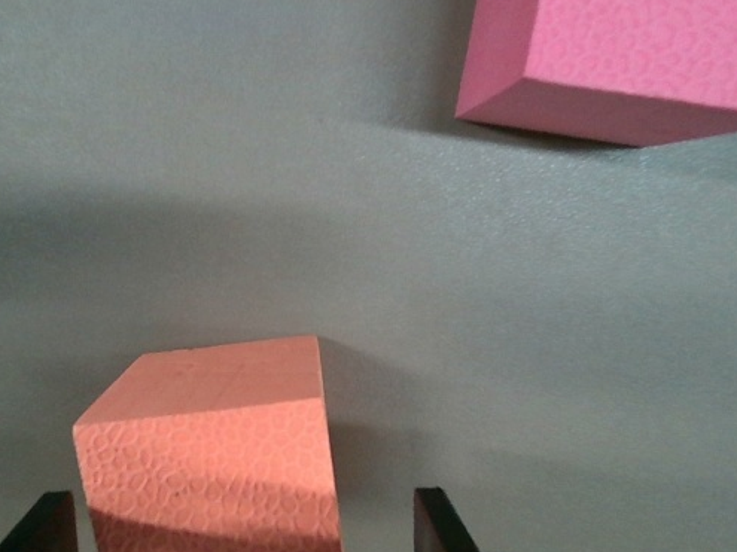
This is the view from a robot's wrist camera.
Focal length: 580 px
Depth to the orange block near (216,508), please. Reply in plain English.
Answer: From the viewpoint of this photo, the orange block near (216,508) is 12.9cm away.
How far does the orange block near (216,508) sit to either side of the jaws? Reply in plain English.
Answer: The lateral shift required before the jaws line up with the orange block near (216,508) is 0.5cm to the left.
